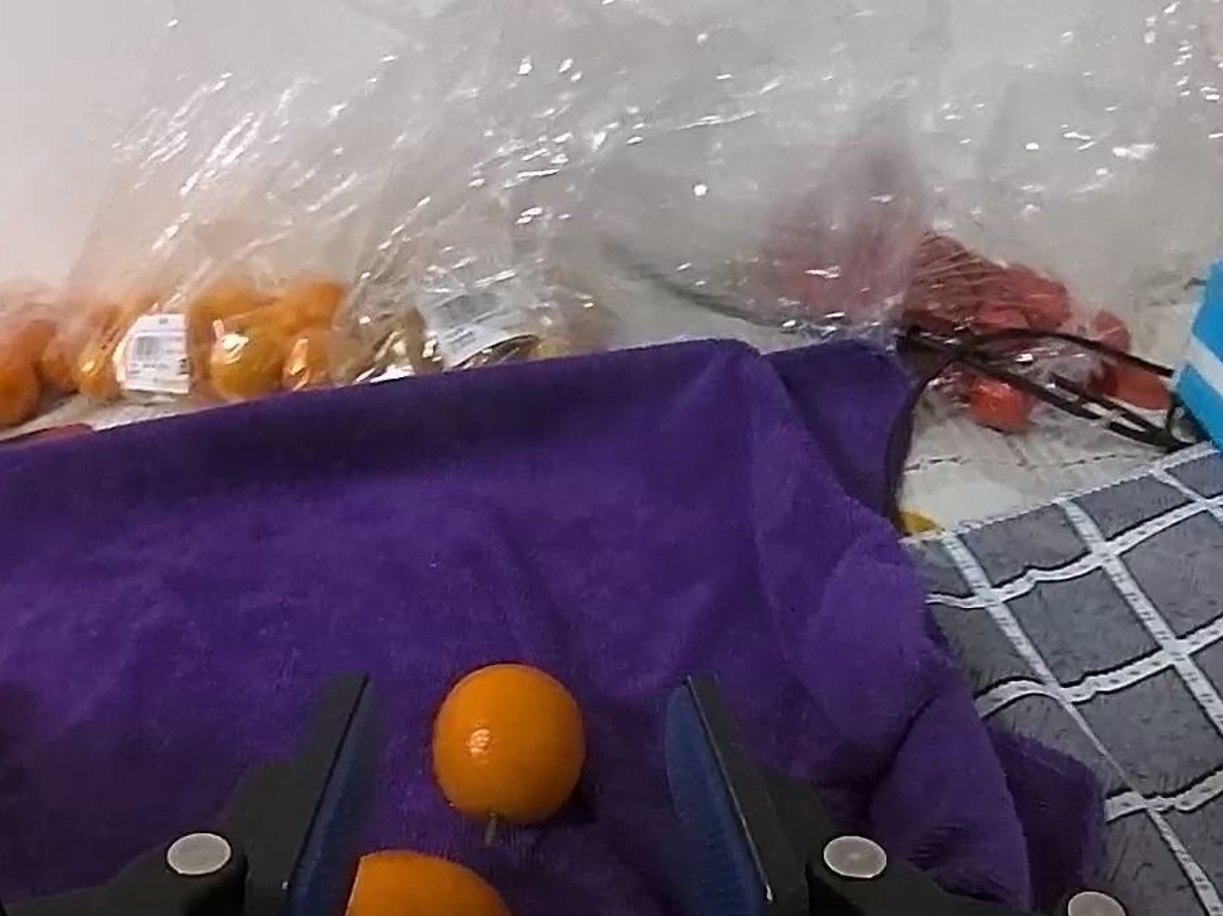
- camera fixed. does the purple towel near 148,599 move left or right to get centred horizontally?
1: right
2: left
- 1
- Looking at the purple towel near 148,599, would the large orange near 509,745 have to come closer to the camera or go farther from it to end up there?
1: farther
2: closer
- 1
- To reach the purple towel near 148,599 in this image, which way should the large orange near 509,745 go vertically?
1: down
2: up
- 2
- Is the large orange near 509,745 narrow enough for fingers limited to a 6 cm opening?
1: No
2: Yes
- 2
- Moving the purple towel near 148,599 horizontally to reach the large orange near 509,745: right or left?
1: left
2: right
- 2
